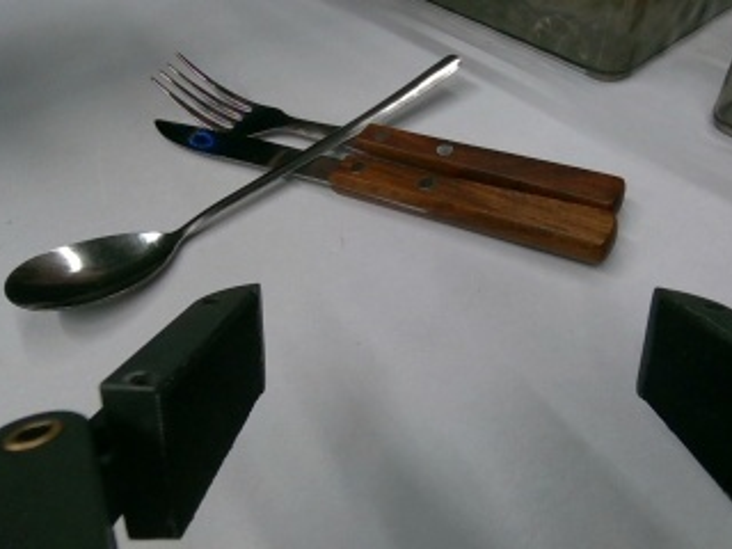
what is distance of pixel (545, 220) to the camera
Give it in millimeters. No need to be exact. ~145 mm.
What's the camera-distance offset of pixel (460, 56) beyond pixel (710, 186) (millimeters)? No need to be exact. ~75 mm.
Estimate how far from the lens pixel (499, 264) is. Give it in millimeters. No need to be exact. ~150 mm.
Say which is more distant from the camera: pixel (152, 433) or pixel (3, 248). Pixel (3, 248).
How far away from the viewer does pixel (97, 35) sit (millimeters)? No need to be exact. ~321 mm.
How far is pixel (710, 186) to pixel (97, 35) (millimeters)? No need to be exact. ~347 mm.
